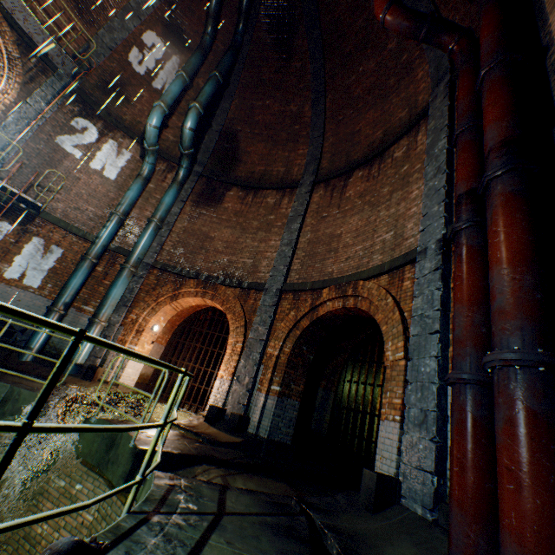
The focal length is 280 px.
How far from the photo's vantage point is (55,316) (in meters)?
9.02

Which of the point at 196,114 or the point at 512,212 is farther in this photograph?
the point at 196,114

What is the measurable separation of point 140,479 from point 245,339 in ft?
22.2

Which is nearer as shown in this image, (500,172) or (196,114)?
(500,172)

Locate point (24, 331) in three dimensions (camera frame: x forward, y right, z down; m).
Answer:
(8.83, -8.04, 1.72)

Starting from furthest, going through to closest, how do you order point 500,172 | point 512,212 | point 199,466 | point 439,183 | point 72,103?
1. point 72,103
2. point 439,183
3. point 199,466
4. point 500,172
5. point 512,212

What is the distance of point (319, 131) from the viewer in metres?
12.3

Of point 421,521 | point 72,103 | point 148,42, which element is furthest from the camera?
point 148,42

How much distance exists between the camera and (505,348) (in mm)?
2369

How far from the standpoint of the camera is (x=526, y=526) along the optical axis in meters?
1.81

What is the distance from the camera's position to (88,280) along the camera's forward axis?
1014 centimetres

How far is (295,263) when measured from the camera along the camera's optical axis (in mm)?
9859

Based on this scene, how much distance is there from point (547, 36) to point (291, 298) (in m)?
7.44

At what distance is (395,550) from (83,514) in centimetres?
537

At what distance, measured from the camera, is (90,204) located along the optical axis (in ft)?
35.3

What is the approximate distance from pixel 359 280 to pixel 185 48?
13.7 m

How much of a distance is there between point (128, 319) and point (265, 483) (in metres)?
7.33

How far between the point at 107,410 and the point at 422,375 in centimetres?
798

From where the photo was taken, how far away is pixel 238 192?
12.8 metres

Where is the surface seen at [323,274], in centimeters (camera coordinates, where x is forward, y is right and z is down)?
(873, 146, -10)

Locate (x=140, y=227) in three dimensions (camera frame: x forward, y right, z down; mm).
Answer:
(11375, -5634, -2044)

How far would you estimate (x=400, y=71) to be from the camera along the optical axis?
32.1 ft

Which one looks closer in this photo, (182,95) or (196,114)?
(196,114)
